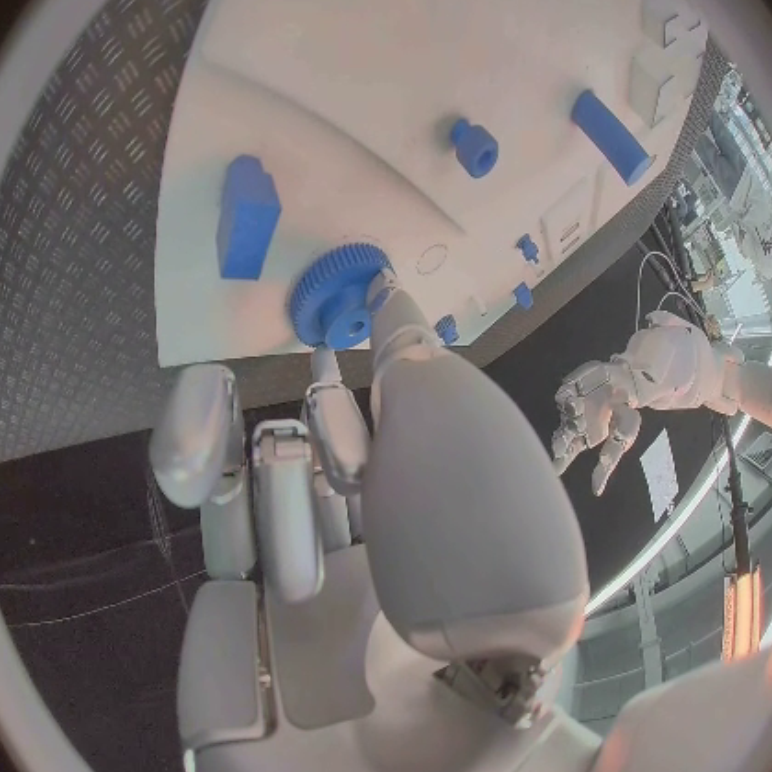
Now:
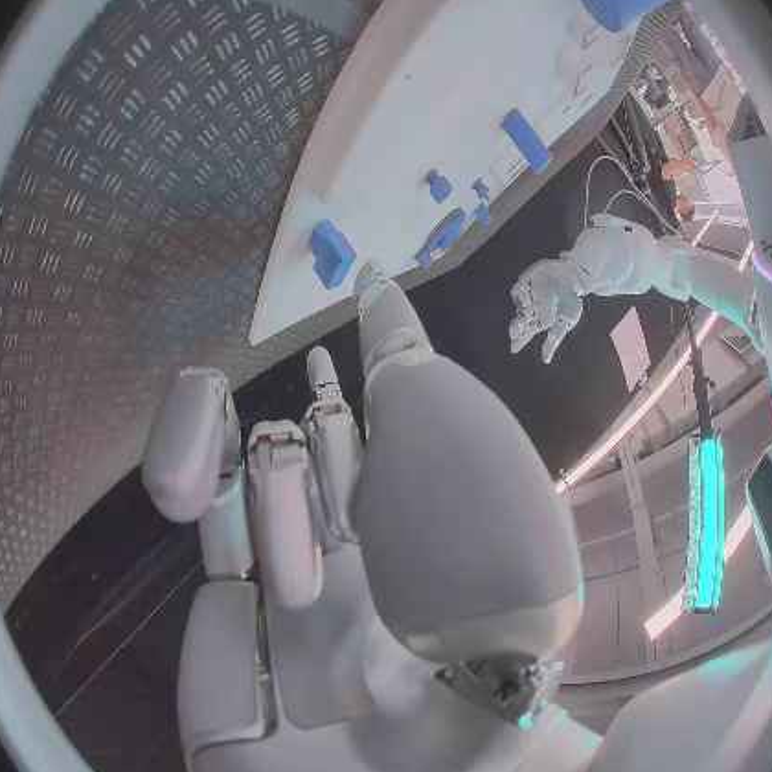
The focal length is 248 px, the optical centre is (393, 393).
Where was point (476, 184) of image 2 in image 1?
[523, 241]
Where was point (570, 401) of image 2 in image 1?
[592, 530]
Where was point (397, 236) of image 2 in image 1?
[412, 276]
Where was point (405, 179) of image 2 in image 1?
[415, 112]
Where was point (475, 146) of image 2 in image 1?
[532, 138]
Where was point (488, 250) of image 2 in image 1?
[518, 357]
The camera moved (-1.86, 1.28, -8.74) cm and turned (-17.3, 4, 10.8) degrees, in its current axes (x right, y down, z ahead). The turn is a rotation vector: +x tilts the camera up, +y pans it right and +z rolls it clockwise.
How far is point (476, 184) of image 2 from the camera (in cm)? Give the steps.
Same point in image 1: (523, 241)
Lens distortion: too large to triangulate
Estimated depth ≈ 23.2 cm
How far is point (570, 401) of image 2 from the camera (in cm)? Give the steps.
Same point in image 1: (592, 530)
Lens distortion: too large to triangulate
Estimated depth ≈ 106.8 cm
